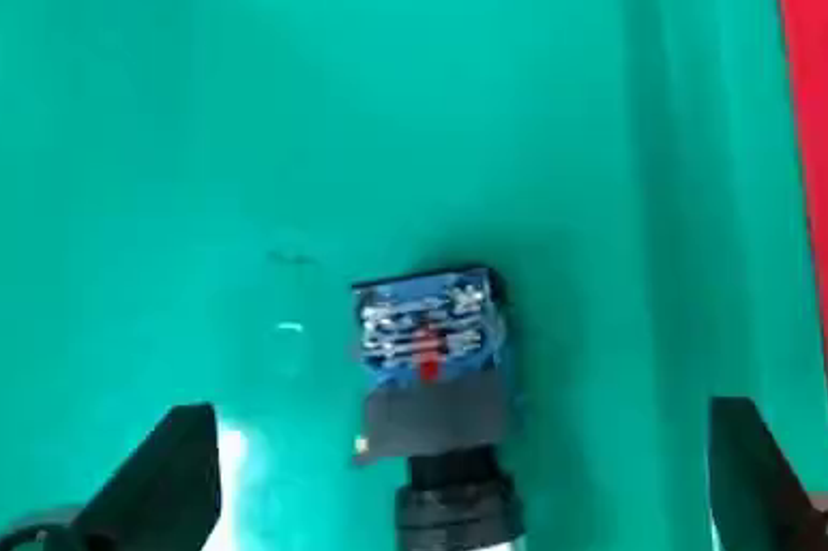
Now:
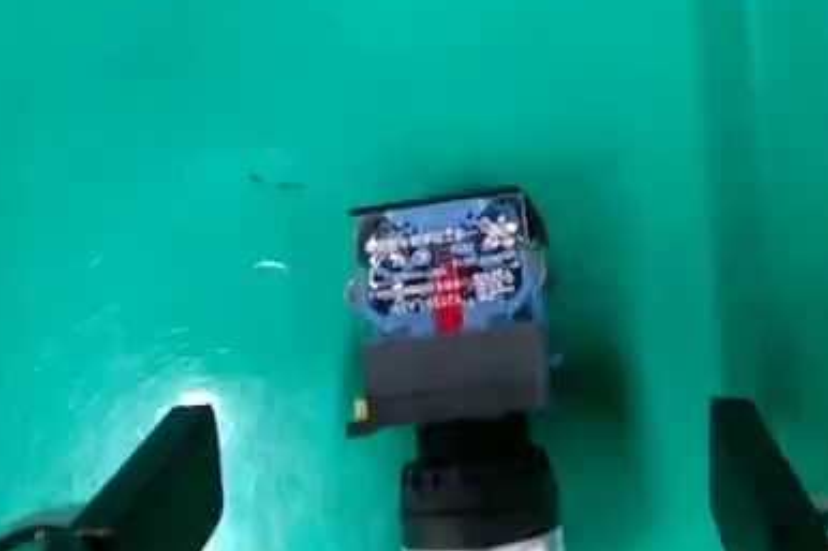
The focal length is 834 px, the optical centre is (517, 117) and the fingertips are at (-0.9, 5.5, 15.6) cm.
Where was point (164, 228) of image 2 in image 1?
[199, 298]
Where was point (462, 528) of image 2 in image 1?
[443, 538]
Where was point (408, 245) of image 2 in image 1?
[396, 312]
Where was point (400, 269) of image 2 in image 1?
[389, 331]
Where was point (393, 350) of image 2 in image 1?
[385, 397]
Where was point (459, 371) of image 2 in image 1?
[438, 412]
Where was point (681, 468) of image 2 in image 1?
[624, 487]
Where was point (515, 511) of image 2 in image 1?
[487, 523]
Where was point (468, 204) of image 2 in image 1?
[442, 278]
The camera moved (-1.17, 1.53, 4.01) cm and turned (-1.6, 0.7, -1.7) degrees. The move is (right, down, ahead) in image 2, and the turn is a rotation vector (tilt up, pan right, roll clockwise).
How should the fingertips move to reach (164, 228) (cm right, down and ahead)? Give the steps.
Same point in image 1: (199, 298)
Lens distortion: small
With the camera's turn undone = (199, 298) rotated by (1.6, -0.7, 1.7) degrees = (184, 265)
Parallax in y = 265 - 228 = 37 px
Pixels from centre = 265 - 117 = 148 px
Depth = (focal length * move down - pixels from centre * move ahead) / parallax = (834 * 1.53 - 148 * 4.01) / 37 = (1276.02 - 593.48) / 37 = 682.54 / 37 = 18.4 cm
Right of the camera = (x - centre x) * depth / focal length = (164 - 517) * 18.4 / 834 = -7.8 cm
Down from the camera = (y - centre y) * depth / focal length = (228 - 117) * 18.4 / 834 = 2.4 cm
Offset = (right, down, depth) - fingertips = (-7.8, 2.4, 18.4) - (-0.9, 5.5, 15.6) = (-6.9, -3.1, 2.8) cm
Is that point where the fingertips would close? no
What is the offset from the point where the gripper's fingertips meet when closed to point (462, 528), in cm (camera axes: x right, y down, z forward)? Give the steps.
Same point in image 1: (443, 538)
Lens distortion: small
With the camera's turn undone = (443, 538) rotated by (1.6, -0.7, 1.7) degrees = (422, 507)
Parallax in x = 422 - 462 = -40 px
Pixels from centre = 422 - 517 = -95 px
Depth = (focal length * move right - pixels from centre * move ahead) / parallax = (834 * (-1.17) - (-95) * 4.01) / (-40) = (-975.78 - (-380.95)) / (-40) = -594.83 / (-40) = 14.9 cm
Right of the camera = (x - centre x) * depth / focal length = (462 - 517) * 14.9 / 834 = -1.0 cm
Down from the camera = (y - centre y) * depth / focal length = (528 - 117) * 14.9 / 834 = 7.3 cm
Offset = (right, down, depth) - fingertips = (-1.0, 7.3, 14.9) - (-0.9, 5.5, 15.6) = (-0.1, 1.8, -0.7) cm
Is that point where the fingertips would close? no
